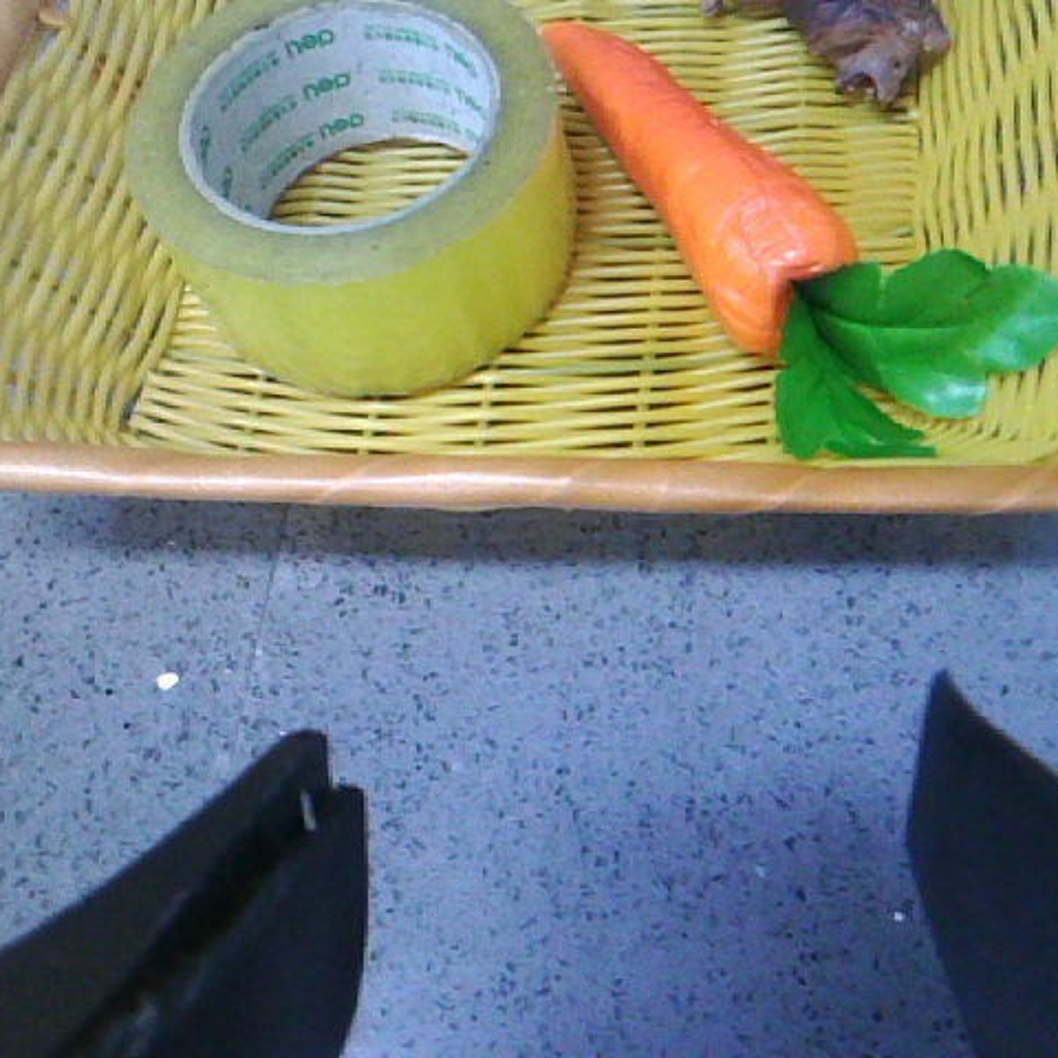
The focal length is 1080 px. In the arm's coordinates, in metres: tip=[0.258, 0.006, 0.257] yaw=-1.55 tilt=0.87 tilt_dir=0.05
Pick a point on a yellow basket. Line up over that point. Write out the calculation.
Yellow basket: pixel (73, 373)
Where the gripper would land: (663, 963)
Error right in the image ≈ -0.146 m
Error up in the image ≈ 0.140 m
Image right, in the arm's axes = (cos(yaw), sin(yaw)) = (cos(-1.55), sin(-1.55)) = (0.021, -1.000)
Image up, in the arm's axes = (-sin(yaw), cos(yaw)) = (1.000, 0.021)
Move = error right * image right + error up * image up = -0.146 * (0.021, -1.000) + 0.140 * (1.000, 0.021) = (0.137, 0.149) m
Target = tip + move = (0.258, 0.006) + (0.137, 0.149) = (0.395, 0.155) m
Distance to move = sqrt(0.137^2 + 0.149^2) = 0.202 m
Lined up before the move (within 0.02 m)? 0.202 >= 0.02, so no
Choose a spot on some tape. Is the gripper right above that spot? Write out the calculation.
Tape: pixel (391, 303)
Where the gripper would land: (663, 963)
Error right in the image ≈ -0.059 m
Error up in the image ≈ 0.141 m
Image right, in the arm's axes = (cos(yaw), sin(yaw)) = (cos(-1.55), sin(-1.55)) = (0.021, -1.000)
Image up, in the arm's axes = (-sin(yaw), cos(yaw)) = (1.000, 0.021)
Move = error right * image right + error up * image up = -0.059 * (0.021, -1.000) + 0.141 * (1.000, 0.021) = (0.140, 0.062) m
Target = tip + move = (0.258, 0.006) + (0.140, 0.062) = (0.398, 0.068) m
Distance to move = sqrt(0.140^2 + 0.062^2) = 0.153 m
Lined up (within 0.02 m)? 0.153 >= 0.02, so no
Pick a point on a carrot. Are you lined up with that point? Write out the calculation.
Carrot: pixel (754, 230)
Where the gripper would land: (663, 963)
Error right in the image ≈ 0.030 m
Error up in the image ≈ 0.162 m
Image right, in the arm's axes = (cos(yaw), sin(yaw)) = (cos(-1.55), sin(-1.55)) = (0.021, -1.000)
Image up, in the arm's axes = (-sin(yaw), cos(yaw)) = (1.000, 0.021)
Move = error right * image right + error up * image up = 0.030 * (0.021, -1.000) + 0.162 * (1.000, 0.021) = (0.163, -0.027) m
Target = tip + move = (0.258, 0.006) + (0.163, -0.027) = (0.421, -0.021) m
Distance to move = sqrt(0.163^2 + (-0.027)^2) = 0.165 m
Lined up (within 0.02 m)? 0.165 >= 0.02, so no
